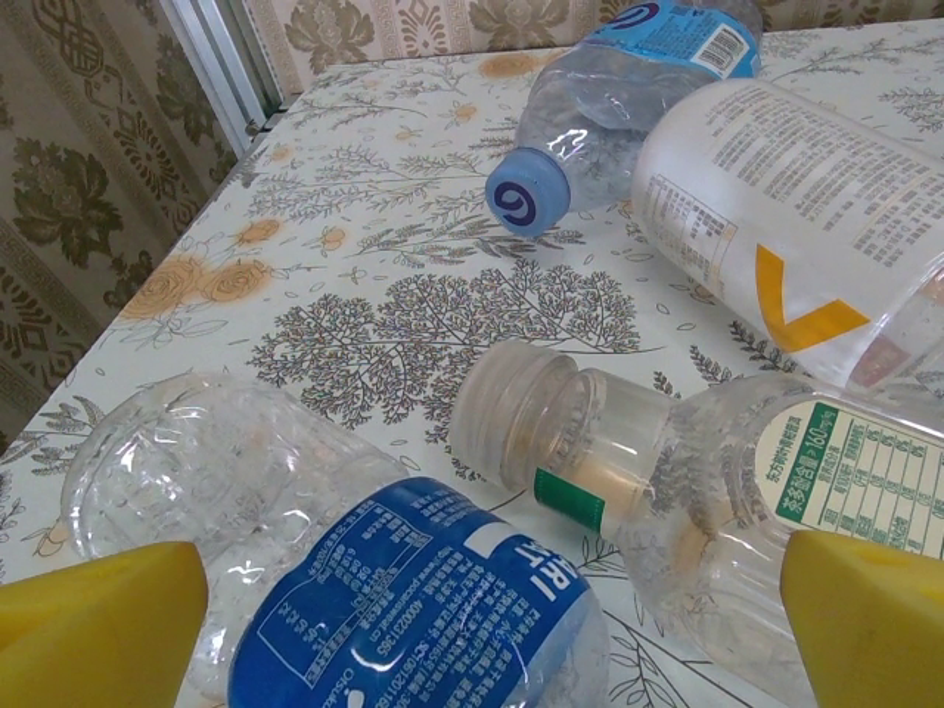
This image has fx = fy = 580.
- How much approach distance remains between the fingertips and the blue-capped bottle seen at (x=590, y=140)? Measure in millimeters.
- Along the gripper's pointing direction, the blue-capped bottle seen at (x=590, y=140) lies ahead of the fingertips by 172mm.
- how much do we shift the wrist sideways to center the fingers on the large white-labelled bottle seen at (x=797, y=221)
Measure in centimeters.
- Compared with the fingertips, the large white-labelled bottle seen at (x=797, y=221) sits off to the side by 8.7cm to the right.
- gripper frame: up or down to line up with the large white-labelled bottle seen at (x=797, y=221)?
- For pointing at the large white-labelled bottle seen at (x=797, y=221), the required vertical shift in the gripper frame is up.
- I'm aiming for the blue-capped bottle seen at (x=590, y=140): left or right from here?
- To center on the blue-capped bottle seen at (x=590, y=140), the arm must translate right.
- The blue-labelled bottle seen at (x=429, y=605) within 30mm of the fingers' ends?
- yes
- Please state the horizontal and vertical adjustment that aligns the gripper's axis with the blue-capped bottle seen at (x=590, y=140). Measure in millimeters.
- Aligning the claw with the blue-capped bottle seen at (x=590, y=140) in the gripper frame takes 43mm to the right and 49mm up.
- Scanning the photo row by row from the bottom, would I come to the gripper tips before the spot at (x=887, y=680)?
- No.
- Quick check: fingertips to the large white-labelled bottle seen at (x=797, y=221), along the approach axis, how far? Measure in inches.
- The fingertips would draw level with the large white-labelled bottle seen at (x=797, y=221) after a forward move of 3.5in.
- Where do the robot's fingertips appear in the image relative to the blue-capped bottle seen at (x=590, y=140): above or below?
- In the image, the robot's fingertips are below the blue-capped bottle seen at (x=590, y=140).
